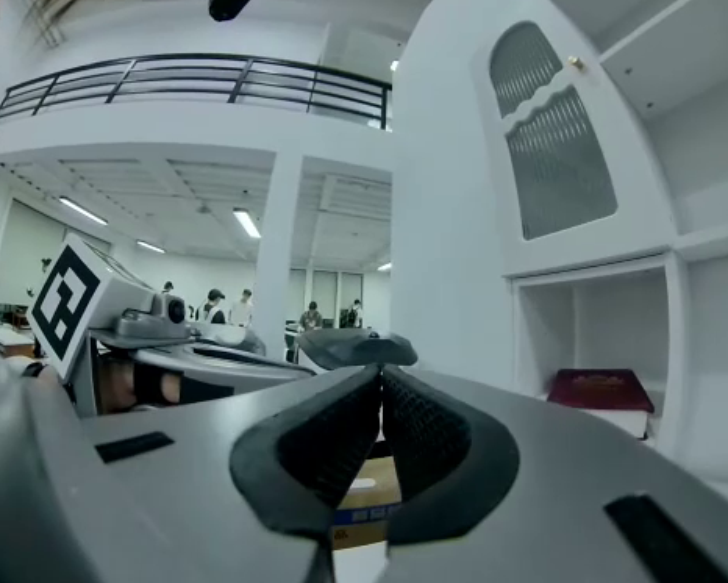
1. How far into the scene is point (456, 86), counting from the camera? Report lengths in feet. No need to be exact.
3 feet
2. How far into the scene is point (422, 274), counting from the camera? Report lengths in feet. No need to be exact.
4 feet
3. How far into the scene is point (475, 219), counting from the camera? Report lengths in feet. No need to be exact.
3 feet
